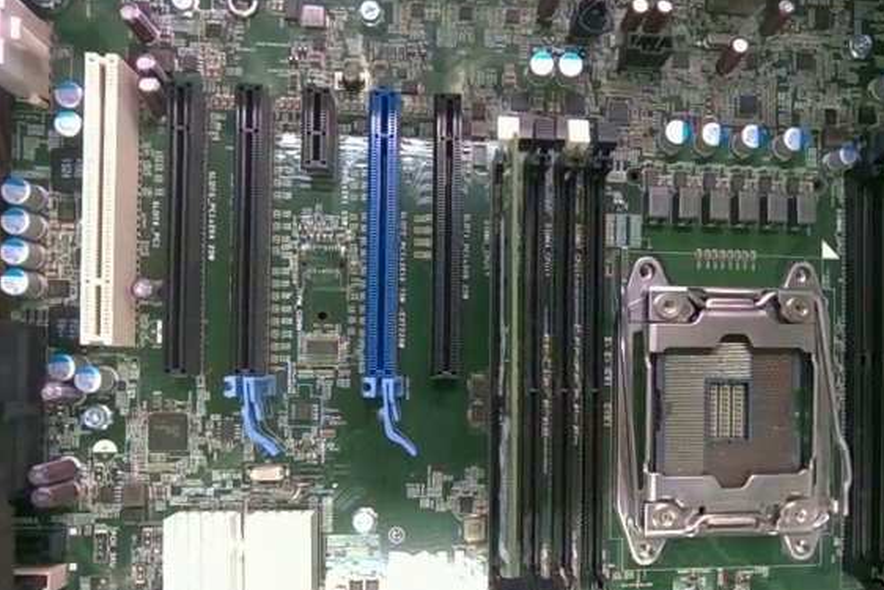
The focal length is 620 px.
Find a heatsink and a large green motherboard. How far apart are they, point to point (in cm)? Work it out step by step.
Heatsink: at (238, 573), depth ≈ 18.9 cm
Large green motherboard: at (401, 543), depth ≈ 20.2 cm
Offset across the image ≈ 4.9 cm
Depth offset = 20.2 − 18.9 = 1.3 cm
Distance = √(offset across the image² + depth offset²) = √(4.9² + 1.3²) = 5.1 cm
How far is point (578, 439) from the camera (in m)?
0.206
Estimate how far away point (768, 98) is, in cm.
21.6
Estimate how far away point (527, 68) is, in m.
0.207
